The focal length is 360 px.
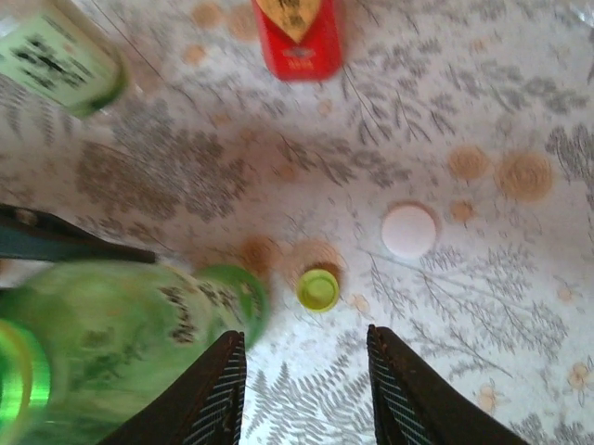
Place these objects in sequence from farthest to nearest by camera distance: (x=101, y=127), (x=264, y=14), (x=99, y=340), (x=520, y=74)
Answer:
1. (x=101, y=127)
2. (x=520, y=74)
3. (x=264, y=14)
4. (x=99, y=340)

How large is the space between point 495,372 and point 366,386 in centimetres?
9.0

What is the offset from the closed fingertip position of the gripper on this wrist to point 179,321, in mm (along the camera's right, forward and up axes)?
(-40, 19, 2)

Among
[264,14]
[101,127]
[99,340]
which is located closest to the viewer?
[99,340]

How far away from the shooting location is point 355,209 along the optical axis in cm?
27.9

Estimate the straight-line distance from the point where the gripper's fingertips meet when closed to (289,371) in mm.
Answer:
187

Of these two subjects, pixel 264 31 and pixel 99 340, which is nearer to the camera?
pixel 99 340

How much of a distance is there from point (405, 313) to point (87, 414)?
218 mm

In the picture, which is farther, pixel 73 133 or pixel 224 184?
pixel 73 133

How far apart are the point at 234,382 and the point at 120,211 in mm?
263

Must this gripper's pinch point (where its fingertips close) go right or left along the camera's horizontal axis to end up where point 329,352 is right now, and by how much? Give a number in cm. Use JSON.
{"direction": "right", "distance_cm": 2.0}

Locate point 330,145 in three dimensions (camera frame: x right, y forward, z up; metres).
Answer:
(0.026, 0.289, 0.065)

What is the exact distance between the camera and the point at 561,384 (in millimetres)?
244

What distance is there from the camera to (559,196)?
0.26m

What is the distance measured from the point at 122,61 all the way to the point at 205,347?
0.25m

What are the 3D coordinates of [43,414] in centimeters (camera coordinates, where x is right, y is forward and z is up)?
(-5.8, 8.2, -4.3)

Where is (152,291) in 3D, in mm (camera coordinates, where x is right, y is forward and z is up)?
(-45, 111, -20)

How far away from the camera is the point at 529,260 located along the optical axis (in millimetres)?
258

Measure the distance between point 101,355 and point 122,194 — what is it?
0.24m

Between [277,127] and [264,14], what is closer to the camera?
[264,14]

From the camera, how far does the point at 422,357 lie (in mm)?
257

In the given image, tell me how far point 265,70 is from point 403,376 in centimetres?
29.2

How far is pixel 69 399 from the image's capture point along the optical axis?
0.279 feet

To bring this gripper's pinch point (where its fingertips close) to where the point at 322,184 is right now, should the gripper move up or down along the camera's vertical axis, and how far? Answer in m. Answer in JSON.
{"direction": "up", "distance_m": 0.064}

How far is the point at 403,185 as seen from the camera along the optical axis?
0.908ft

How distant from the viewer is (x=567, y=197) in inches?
10.27

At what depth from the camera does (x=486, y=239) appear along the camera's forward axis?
0.26 m
